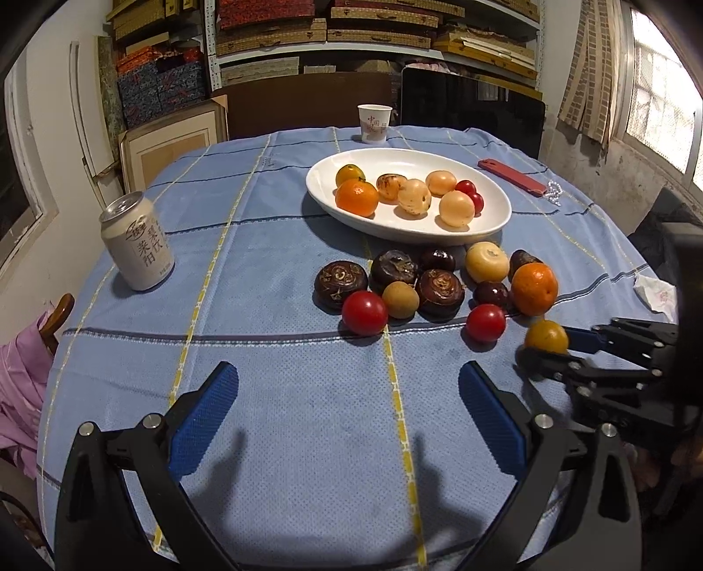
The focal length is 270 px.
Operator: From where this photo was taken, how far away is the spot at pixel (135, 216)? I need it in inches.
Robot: 7.2 inches, roughly.
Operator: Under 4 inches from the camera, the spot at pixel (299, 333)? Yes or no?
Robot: No.
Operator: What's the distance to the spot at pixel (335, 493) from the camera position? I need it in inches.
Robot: It's 4.7 inches away.
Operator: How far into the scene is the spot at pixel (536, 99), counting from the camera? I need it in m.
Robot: That's 1.026 metres.
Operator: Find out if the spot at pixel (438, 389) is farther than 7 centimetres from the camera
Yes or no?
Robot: Yes.
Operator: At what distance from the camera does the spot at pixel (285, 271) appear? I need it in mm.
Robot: 243 millimetres, roughly.
